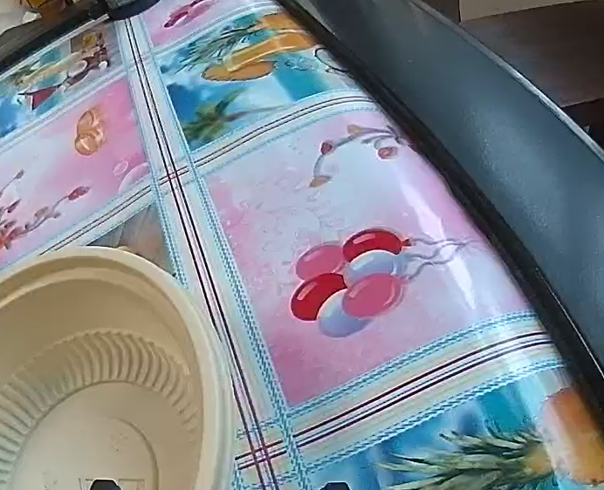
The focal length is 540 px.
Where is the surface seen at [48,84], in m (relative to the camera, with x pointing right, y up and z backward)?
(-0.194, 0.139, -0.387)

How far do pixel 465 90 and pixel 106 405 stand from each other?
210mm

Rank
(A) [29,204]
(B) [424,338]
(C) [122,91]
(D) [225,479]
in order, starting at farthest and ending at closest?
1. (C) [122,91]
2. (A) [29,204]
3. (B) [424,338]
4. (D) [225,479]

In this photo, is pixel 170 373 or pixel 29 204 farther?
pixel 29 204

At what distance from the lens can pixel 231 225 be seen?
0.730 feet

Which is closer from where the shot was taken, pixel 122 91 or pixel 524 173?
pixel 524 173

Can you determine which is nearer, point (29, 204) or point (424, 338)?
point (424, 338)

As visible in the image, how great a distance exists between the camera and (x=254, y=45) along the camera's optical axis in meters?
0.313

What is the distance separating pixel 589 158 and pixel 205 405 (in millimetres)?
183

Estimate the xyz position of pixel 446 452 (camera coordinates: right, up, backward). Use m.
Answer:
(0.043, -0.057, -0.143)

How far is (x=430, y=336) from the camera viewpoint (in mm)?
168

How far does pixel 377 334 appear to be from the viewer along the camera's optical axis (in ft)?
0.570

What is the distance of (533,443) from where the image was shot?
0.454 ft

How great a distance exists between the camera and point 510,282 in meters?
0.179

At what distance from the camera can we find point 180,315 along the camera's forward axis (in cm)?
14.0

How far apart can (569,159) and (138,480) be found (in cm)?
20.7

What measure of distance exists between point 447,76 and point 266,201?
0.370 feet

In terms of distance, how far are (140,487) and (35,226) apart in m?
0.173

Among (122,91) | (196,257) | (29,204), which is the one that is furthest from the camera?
(122,91)

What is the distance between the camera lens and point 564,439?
0.138 m

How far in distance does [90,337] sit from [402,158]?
145 millimetres

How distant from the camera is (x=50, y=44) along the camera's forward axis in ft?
1.482

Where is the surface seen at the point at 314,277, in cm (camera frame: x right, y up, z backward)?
(0.5, -1.2, -19.4)
